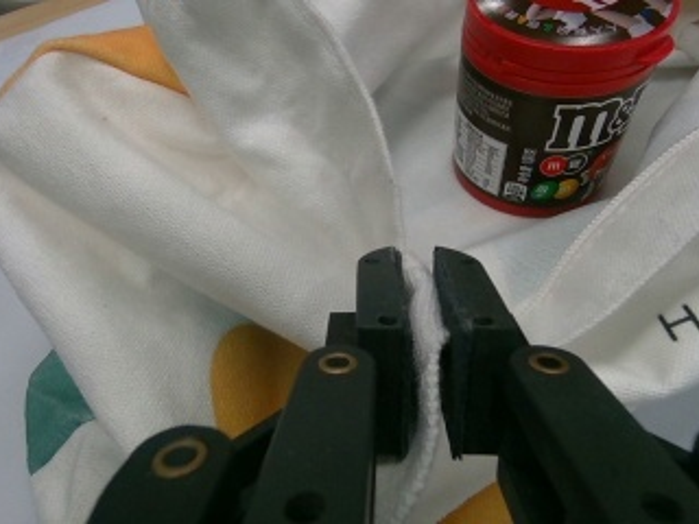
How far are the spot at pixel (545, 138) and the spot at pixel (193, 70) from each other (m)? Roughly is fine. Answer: It comes to 0.11m.
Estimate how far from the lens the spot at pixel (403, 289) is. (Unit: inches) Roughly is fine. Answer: Approximately 4in.
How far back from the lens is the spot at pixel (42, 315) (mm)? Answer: The depth is 96mm.
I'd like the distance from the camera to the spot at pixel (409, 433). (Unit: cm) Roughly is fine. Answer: It's 8cm away.
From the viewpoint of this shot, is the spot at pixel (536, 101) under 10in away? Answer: Yep
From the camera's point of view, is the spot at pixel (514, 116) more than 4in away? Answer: Yep
